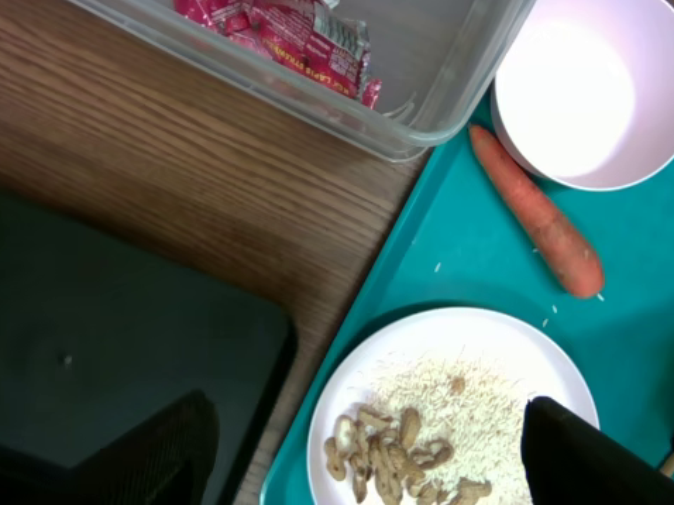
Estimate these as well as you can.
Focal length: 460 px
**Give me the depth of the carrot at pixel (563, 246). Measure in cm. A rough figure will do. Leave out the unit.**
28

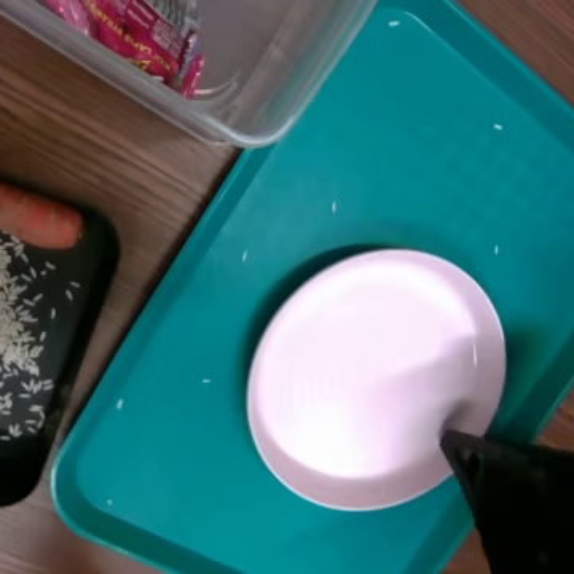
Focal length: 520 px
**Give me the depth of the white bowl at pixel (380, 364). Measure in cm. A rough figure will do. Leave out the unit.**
36

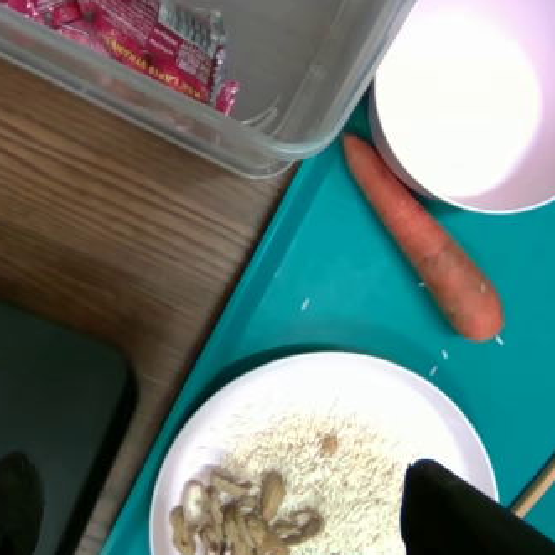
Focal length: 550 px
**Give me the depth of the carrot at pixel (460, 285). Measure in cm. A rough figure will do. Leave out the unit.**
28

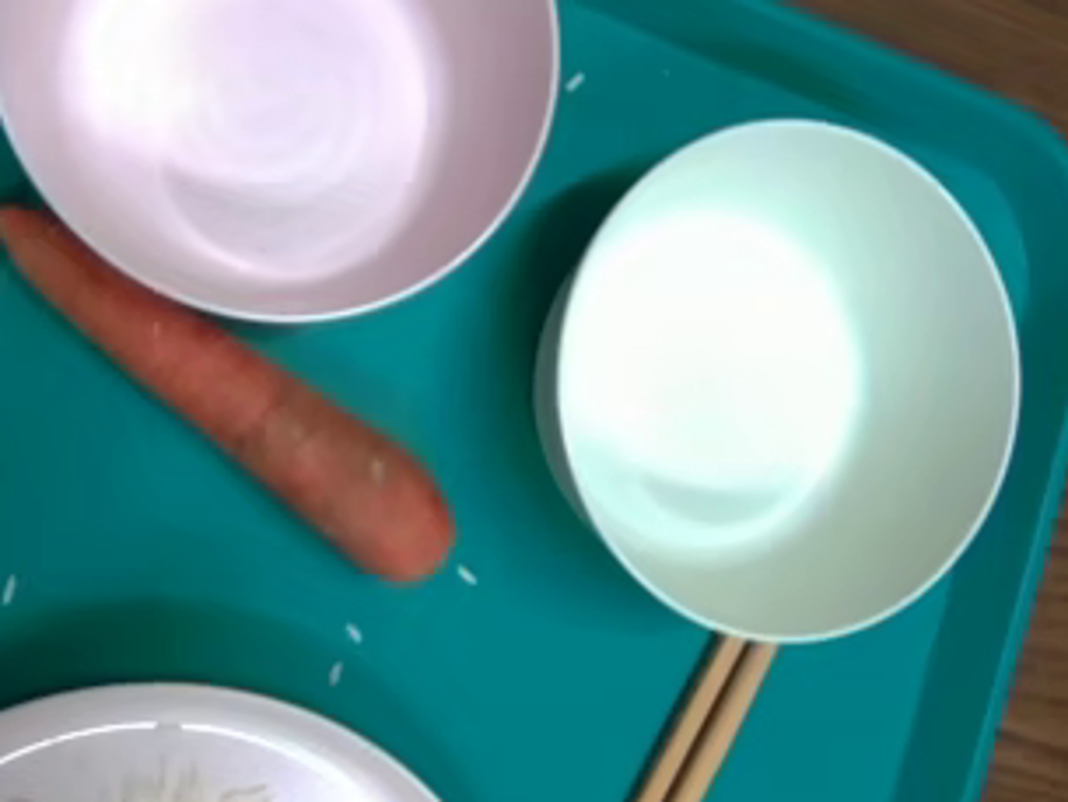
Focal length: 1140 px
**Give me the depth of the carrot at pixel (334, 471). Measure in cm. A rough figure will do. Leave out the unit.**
26

